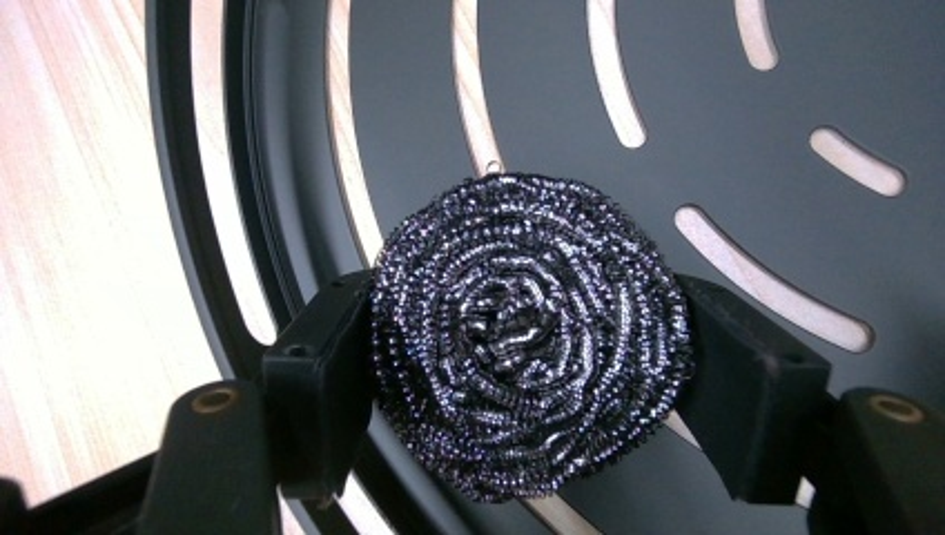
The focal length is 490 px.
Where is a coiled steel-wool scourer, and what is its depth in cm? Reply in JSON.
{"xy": [533, 360], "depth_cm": 6.9}
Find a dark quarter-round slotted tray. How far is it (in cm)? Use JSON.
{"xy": [778, 183], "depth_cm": 12.6}
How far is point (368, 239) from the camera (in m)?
0.141
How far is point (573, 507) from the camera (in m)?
0.126
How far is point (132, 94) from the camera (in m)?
0.160
